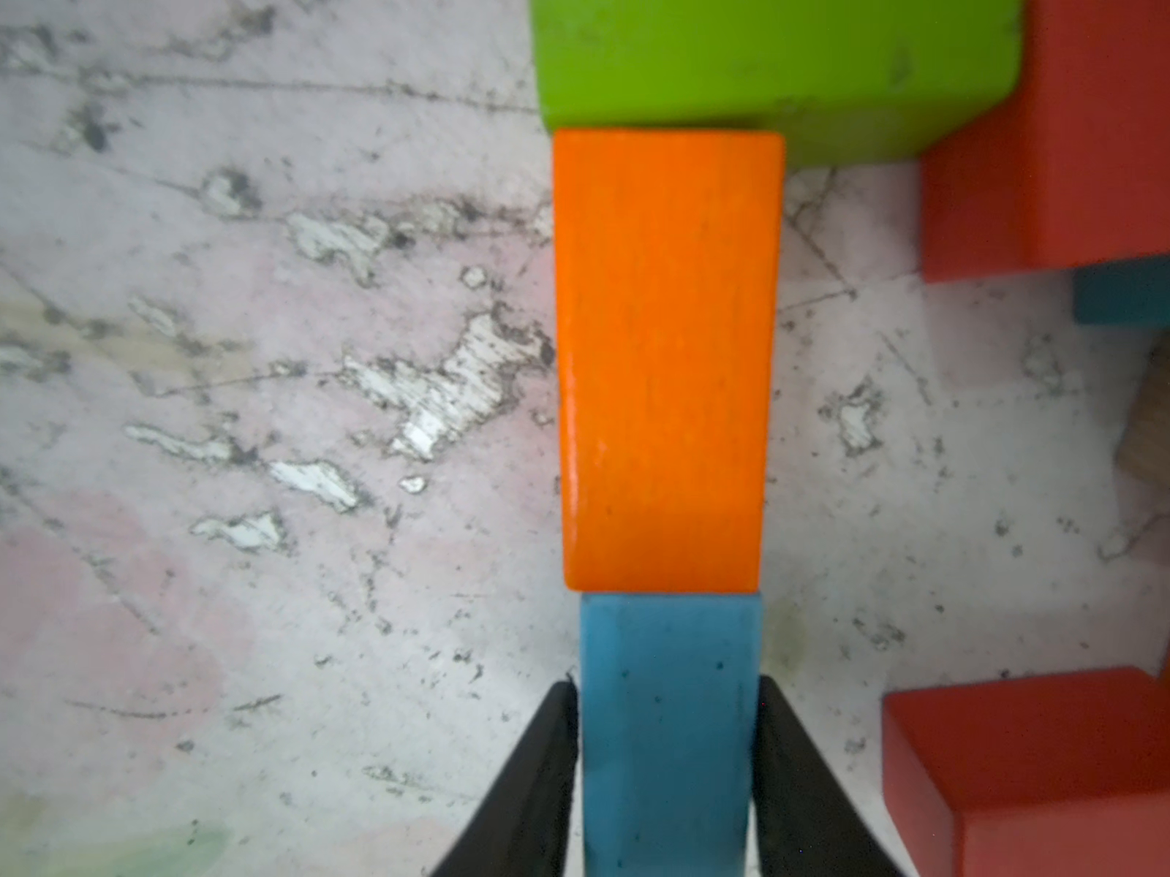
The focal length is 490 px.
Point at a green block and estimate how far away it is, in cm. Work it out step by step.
Pixel: (864, 77)
Endpoints: (538, 82), (1015, 82)
Apparent size = 1015 - 538 = 477 px
Actual size ≈ 5.9 cm
Distance = focal length · actual size / apparent size = 490 · 5.9 / 477 = 6.1 cm
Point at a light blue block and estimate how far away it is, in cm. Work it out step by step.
Pixel: (670, 650)
Endpoints: (582, 735), (752, 735)
Apparent size = 752 - 582 = 170 px
Actual size ≈ 2.7 cm
Distance = focal length · actual size / apparent size = 490 · 2.7 / 170 = 7.8 cm
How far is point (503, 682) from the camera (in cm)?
10.9
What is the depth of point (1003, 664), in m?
0.111
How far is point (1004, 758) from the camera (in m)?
0.094
